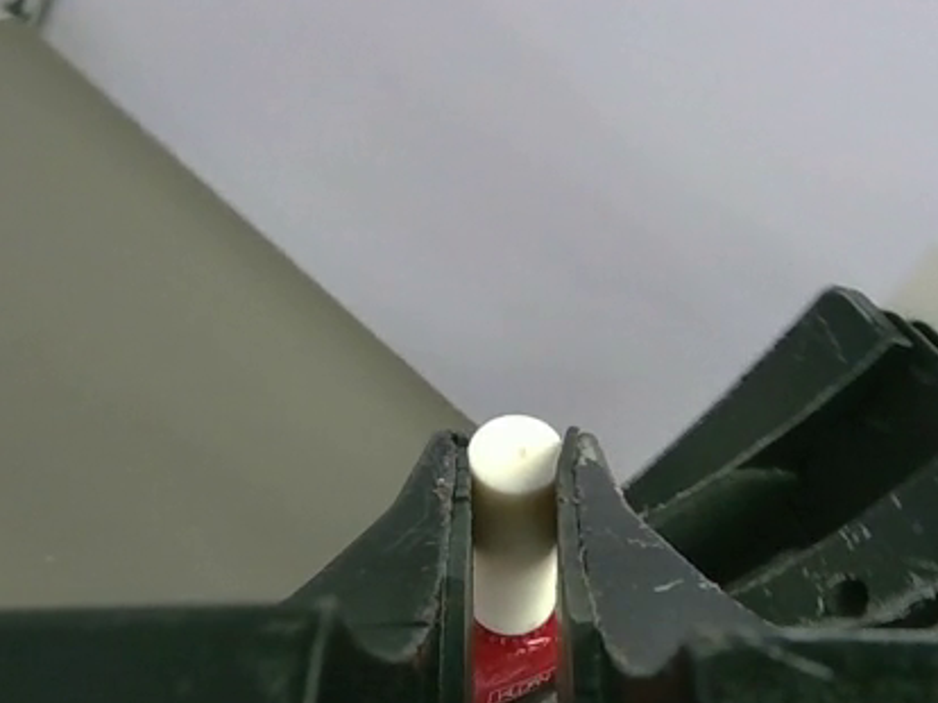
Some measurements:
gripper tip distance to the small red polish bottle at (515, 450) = 21 millimetres
